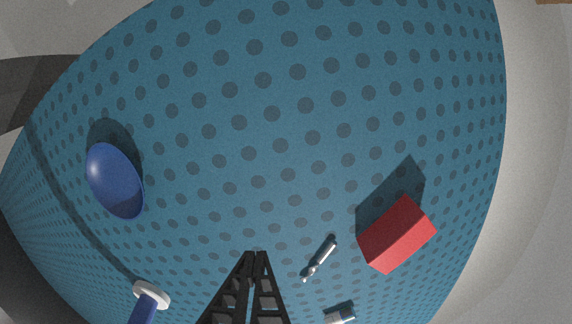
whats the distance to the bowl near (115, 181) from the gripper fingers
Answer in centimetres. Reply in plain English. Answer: Around 25.8 centimetres, I'd say.
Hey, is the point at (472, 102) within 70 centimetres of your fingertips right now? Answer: Yes.
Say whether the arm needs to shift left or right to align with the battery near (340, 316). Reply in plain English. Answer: My answer: right.
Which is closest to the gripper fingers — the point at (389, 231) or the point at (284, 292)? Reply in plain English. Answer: My pick is the point at (389, 231).
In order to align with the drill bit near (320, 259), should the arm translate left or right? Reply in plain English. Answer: The answer is right.
